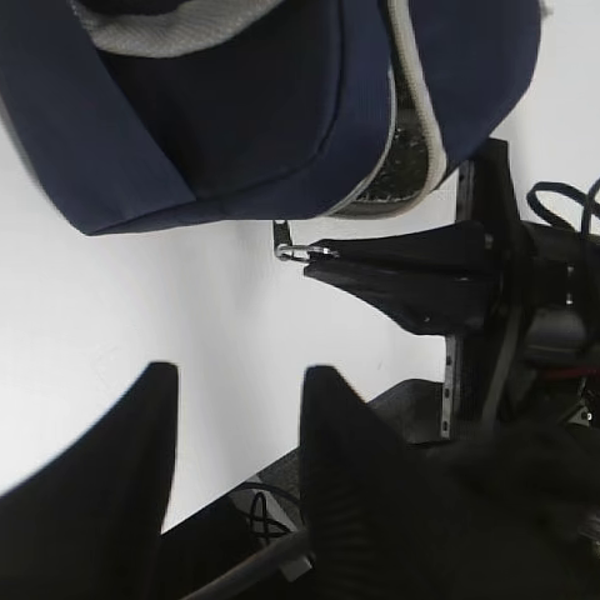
If the jaws kept going straight ahead, would they pass within 3.8 cm of the lunch bag at <249, 113>? Answer yes or no.
no
Tell me the along-axis distance from the gripper's tips to the lunch bag at <249, 113>. I need it in centimetres. Roughly is fine.
10 cm
